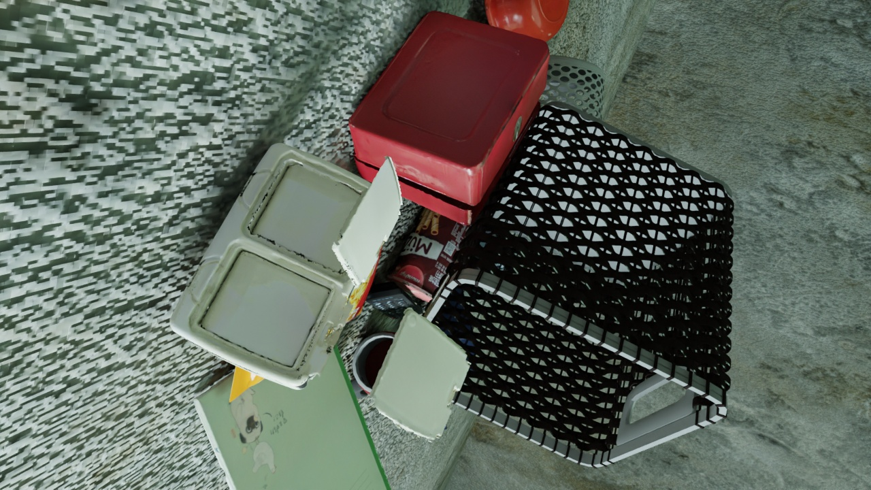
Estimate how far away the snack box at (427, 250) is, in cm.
78.8
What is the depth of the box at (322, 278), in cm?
37.2
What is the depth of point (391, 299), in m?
0.792
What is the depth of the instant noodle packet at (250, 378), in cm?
55.7
